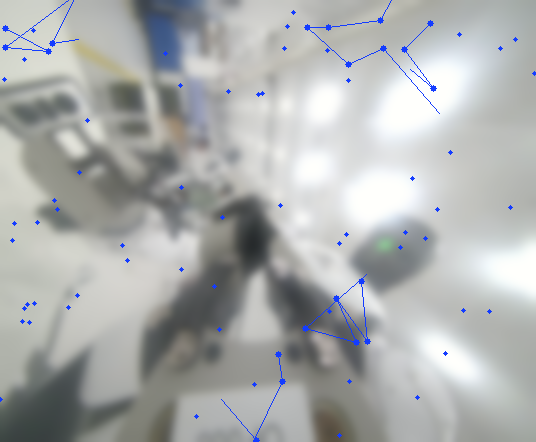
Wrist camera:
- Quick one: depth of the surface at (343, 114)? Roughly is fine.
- The distance between the camera and the surface at (343, 114) comes out to 9 ft.
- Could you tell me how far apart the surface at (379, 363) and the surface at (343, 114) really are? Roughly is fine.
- The real-world distance between the surface at (379, 363) and the surface at (343, 114) is approximately 10 ft.
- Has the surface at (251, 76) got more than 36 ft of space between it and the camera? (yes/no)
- No
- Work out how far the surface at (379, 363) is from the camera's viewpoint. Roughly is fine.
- The surface at (379, 363) has a depth from the camera of 1 ft.
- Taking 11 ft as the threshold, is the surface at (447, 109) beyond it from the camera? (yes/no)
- No
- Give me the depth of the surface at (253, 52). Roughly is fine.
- Relative to the camera, the surface at (253, 52) sits at a depth of 16 ft.
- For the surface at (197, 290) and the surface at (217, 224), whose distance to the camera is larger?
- Between the surface at (217, 224) and the surface at (197, 290), the one that lies farther from the camera is the surface at (217, 224).
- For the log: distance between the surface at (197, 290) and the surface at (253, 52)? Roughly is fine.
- In the real scene, the surface at (197, 290) and the surface at (253, 52) are separated by 21 ft, point to point.
